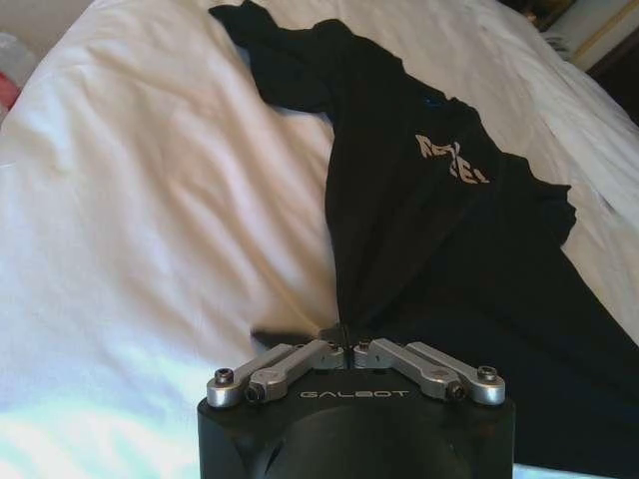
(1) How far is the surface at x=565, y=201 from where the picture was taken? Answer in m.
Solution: It's about 0.729 meters away.
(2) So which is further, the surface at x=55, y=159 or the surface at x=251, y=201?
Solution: It's the surface at x=251, y=201.
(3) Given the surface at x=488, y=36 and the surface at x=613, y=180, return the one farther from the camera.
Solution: I'd go with the surface at x=488, y=36.
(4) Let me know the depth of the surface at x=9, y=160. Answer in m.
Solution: Maybe 0.267 meters.
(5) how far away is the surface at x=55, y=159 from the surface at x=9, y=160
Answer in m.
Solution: Looks like 0.027 meters.
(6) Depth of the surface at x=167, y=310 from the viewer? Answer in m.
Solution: 0.247 meters.
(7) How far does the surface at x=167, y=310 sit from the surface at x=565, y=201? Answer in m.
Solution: The distance is about 0.742 meters.
